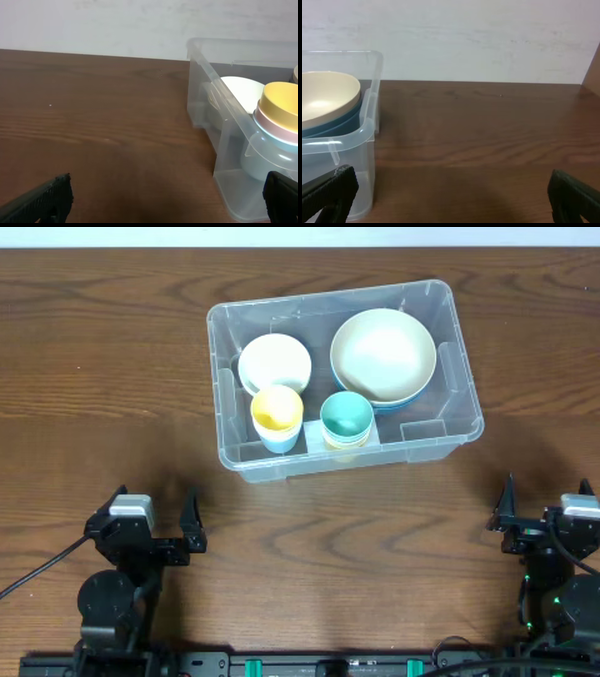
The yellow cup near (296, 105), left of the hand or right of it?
right
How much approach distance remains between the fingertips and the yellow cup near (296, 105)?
14.7 cm
